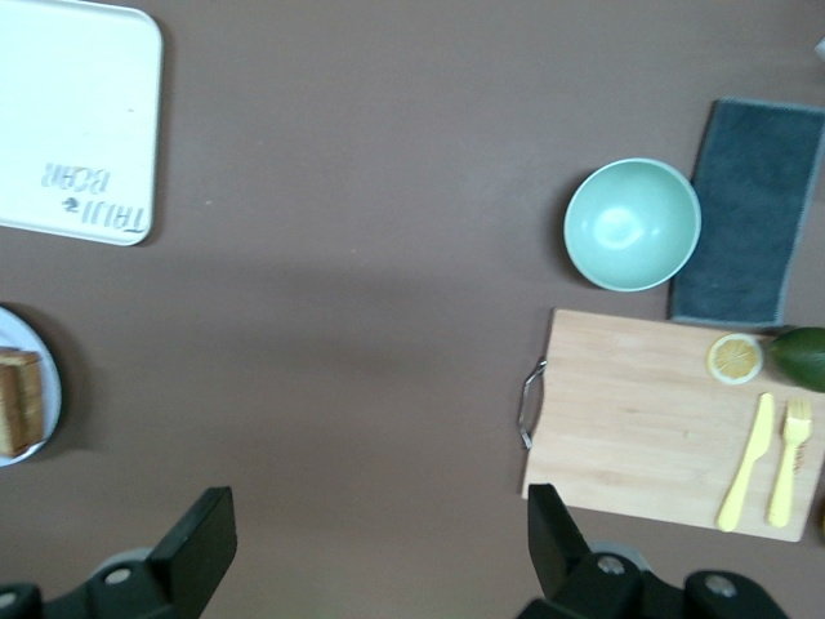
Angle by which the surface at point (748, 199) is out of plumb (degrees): 89
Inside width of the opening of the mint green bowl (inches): 4.8
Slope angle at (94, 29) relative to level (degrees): 1
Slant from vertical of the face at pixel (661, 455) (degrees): 89
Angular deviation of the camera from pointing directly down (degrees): 11
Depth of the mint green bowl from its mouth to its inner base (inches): 1.7
